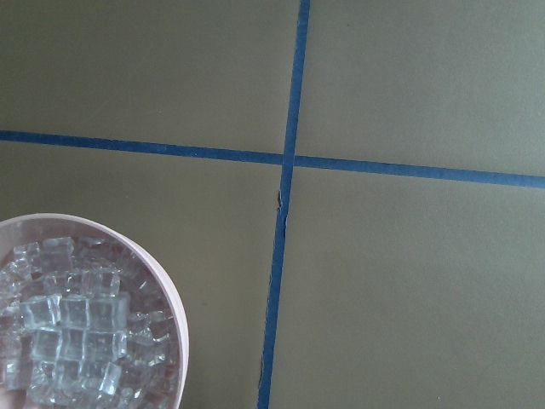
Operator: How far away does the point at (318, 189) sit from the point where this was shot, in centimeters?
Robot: 36.5
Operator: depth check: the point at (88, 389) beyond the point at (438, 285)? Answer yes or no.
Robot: no
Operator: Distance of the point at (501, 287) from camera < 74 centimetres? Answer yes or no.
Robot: yes
